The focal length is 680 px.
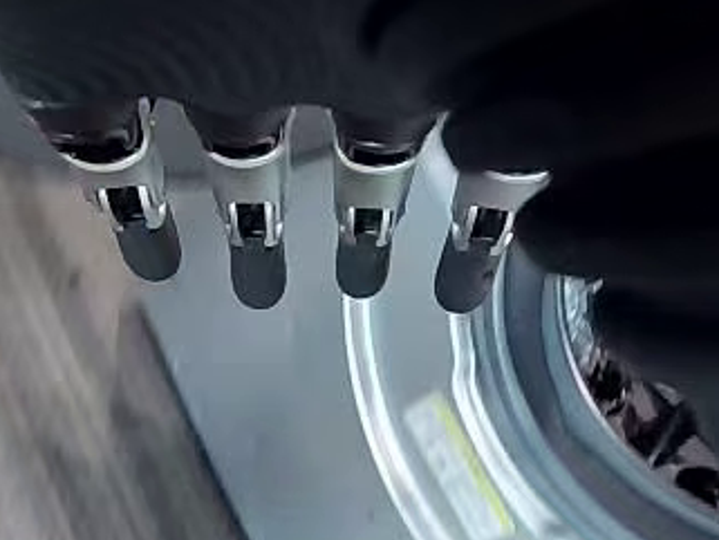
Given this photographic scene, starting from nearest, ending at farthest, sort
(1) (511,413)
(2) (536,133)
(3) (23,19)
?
(2) (536,133) < (3) (23,19) < (1) (511,413)

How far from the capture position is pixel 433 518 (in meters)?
0.399

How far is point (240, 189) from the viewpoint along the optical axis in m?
0.163

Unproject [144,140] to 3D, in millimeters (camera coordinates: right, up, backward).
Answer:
(-41, 24, -135)

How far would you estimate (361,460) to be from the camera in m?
0.422

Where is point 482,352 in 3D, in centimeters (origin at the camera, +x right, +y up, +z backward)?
(7.5, -5.1, -40.7)

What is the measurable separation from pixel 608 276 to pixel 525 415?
1.156 feet

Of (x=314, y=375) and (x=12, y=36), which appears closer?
(x=12, y=36)

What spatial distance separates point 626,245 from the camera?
61mm

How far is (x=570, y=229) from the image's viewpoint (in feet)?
0.218

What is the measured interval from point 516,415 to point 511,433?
1.1cm

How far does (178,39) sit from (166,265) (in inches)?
3.86

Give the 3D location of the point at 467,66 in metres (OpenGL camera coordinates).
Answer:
(0.010, 0.019, -0.067)

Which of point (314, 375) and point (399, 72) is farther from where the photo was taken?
point (314, 375)

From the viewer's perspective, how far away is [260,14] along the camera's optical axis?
0.271ft

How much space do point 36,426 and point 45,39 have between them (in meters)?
0.415

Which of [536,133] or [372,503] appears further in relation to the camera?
[372,503]

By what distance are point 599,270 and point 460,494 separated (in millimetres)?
360

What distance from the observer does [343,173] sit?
15.2 centimetres

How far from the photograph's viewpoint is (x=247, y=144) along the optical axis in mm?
146

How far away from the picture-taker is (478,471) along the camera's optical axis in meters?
0.397

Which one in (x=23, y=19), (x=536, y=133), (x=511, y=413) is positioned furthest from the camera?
(x=511, y=413)

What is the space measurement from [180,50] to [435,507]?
1.188 ft
